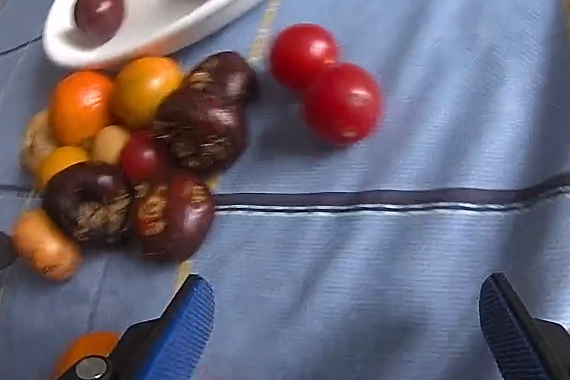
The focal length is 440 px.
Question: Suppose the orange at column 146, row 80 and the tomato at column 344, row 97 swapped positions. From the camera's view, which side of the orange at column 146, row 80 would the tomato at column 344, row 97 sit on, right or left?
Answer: left

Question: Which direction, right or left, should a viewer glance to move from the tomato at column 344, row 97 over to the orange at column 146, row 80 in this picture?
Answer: left

